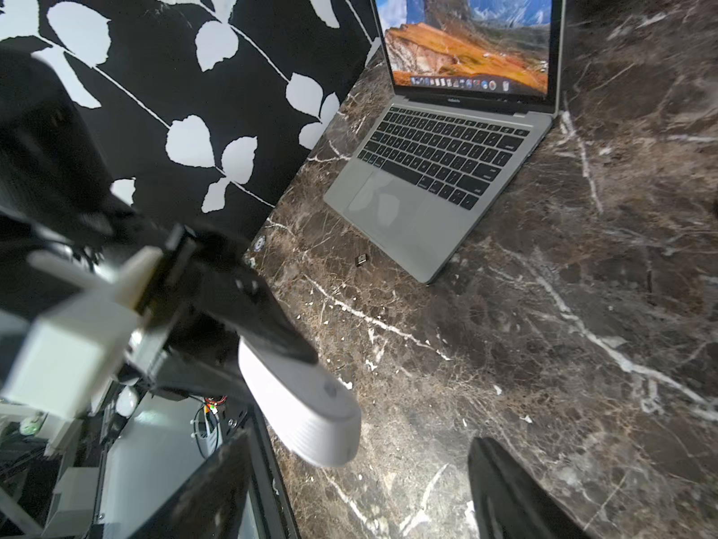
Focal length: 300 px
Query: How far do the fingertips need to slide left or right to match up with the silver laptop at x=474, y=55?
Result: 0.137 m to the right
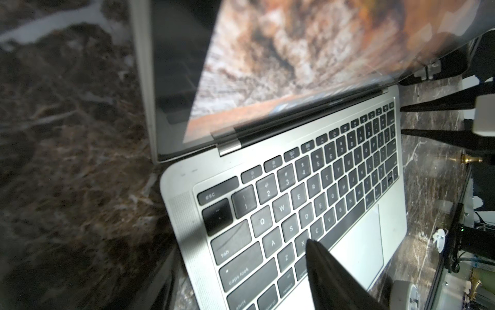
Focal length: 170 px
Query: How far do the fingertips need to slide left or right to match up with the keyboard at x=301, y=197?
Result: 0.046 m to the right
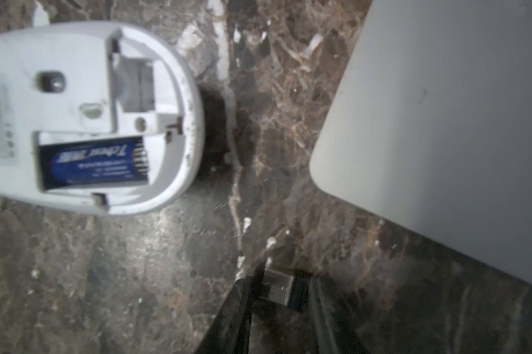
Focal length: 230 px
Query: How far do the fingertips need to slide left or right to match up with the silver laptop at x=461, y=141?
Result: 0.070 m to the right
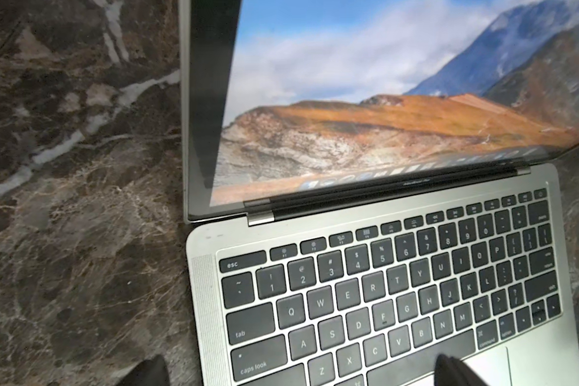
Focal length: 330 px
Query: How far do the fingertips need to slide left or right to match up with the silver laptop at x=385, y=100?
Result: 0.031 m to the right
